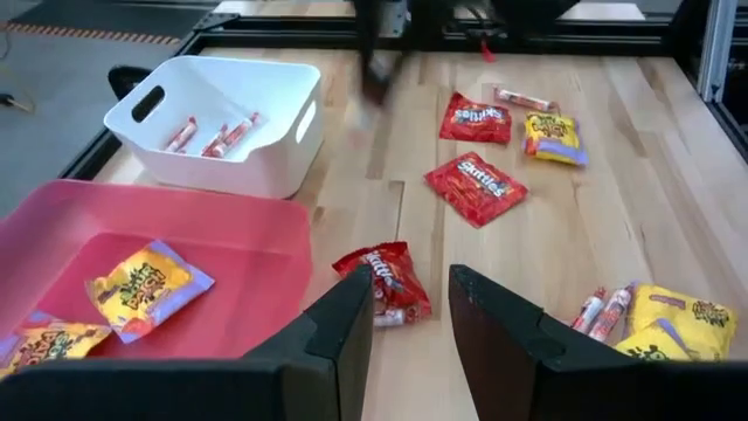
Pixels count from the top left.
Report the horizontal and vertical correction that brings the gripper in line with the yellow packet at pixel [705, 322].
right by 23.6 cm, then down by 11.7 cm
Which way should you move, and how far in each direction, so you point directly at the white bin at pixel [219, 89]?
left by 20.8 cm, then up by 4.1 cm
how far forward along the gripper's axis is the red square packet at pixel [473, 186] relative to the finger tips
28.3 cm
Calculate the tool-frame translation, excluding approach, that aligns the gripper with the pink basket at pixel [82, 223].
left by 30.2 cm, then down by 8.0 cm
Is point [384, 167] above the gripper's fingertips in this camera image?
yes
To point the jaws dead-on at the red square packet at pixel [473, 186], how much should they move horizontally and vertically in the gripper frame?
right by 8.9 cm, then down by 5.2 cm
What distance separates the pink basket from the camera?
37.0 cm
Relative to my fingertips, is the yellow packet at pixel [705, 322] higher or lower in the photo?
lower
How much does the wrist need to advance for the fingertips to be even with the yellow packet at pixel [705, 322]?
14.1 cm
